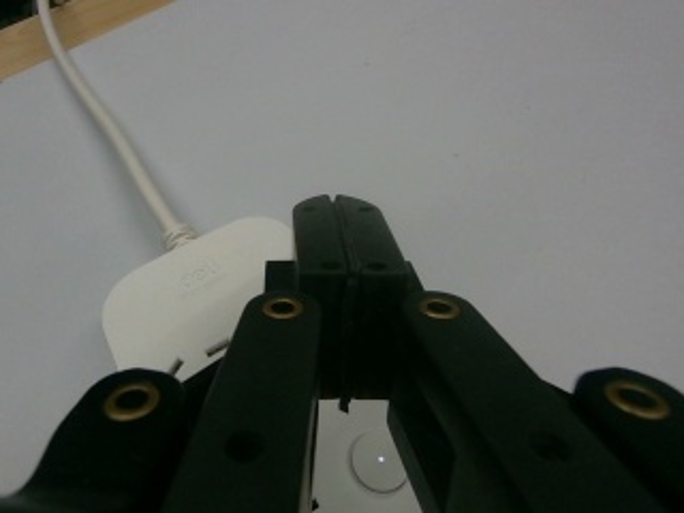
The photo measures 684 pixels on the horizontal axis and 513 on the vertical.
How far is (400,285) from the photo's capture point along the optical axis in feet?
0.277

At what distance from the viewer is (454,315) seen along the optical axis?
0.258ft

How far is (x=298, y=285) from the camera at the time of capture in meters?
0.084

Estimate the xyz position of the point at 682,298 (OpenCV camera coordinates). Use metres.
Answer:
(0.123, 0.015, 0.180)

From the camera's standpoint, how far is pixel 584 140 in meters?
0.226

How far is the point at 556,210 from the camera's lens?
203 mm

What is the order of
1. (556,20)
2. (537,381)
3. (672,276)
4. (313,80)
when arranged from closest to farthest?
(537,381) → (672,276) → (313,80) → (556,20)

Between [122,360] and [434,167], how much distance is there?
0.507 ft

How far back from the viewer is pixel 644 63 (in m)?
0.256

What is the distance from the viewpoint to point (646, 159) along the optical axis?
218 mm

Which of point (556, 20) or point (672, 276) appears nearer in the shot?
point (672, 276)

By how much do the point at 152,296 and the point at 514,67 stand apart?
0.222 metres

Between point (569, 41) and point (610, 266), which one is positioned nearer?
point (610, 266)

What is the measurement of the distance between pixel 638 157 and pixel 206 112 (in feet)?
0.683

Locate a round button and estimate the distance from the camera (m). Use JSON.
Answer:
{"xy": [377, 460], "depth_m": 0.116}

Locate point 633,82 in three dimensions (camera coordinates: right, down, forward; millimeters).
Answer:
(147, -88, 248)

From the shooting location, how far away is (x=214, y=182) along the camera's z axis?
214mm

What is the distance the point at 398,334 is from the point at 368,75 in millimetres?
207
